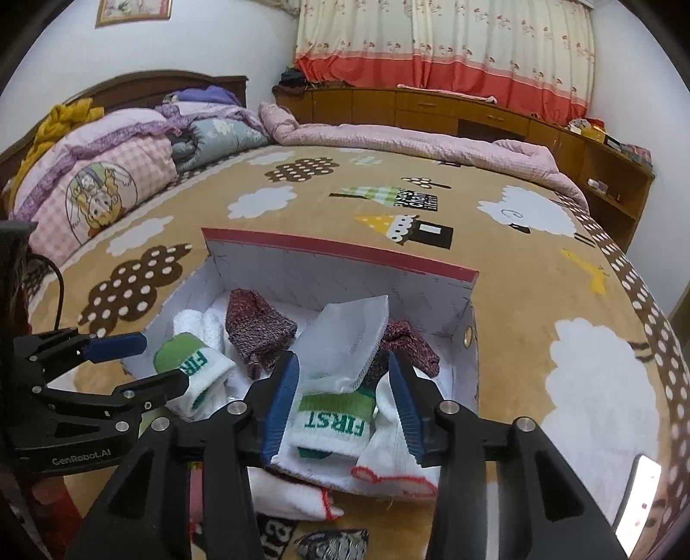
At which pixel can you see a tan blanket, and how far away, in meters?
(518,302), 0.285 meters

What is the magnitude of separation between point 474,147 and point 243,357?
3.385ft

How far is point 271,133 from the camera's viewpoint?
1103 millimetres

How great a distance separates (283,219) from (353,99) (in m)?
2.045

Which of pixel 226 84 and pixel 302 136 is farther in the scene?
pixel 226 84

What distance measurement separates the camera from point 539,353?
223mm

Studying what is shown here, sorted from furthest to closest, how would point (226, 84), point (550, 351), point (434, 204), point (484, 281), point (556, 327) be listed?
1. point (226, 84)
2. point (434, 204)
3. point (484, 281)
4. point (556, 327)
5. point (550, 351)

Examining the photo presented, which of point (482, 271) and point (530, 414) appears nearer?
point (530, 414)

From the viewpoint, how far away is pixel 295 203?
0.535 meters

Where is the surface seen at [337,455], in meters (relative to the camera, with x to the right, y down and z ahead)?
(-0.006, 0.120, 0.164)

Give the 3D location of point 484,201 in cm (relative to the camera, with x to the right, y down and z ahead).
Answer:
(32.7, -20.6, 53.8)

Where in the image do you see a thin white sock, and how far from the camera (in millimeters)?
(345,340), 182 millimeters

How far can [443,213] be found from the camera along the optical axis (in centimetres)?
48.1

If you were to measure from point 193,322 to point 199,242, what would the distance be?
0.261 m

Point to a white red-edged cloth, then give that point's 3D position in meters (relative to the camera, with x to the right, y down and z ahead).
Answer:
[397,461], at (0.029, 0.096, 0.124)

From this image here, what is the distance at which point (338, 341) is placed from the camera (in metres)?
0.184

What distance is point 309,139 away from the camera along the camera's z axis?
1.026 meters

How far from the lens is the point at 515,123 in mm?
1490

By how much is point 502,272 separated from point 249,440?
0.373 m

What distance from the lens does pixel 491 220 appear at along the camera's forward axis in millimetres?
461
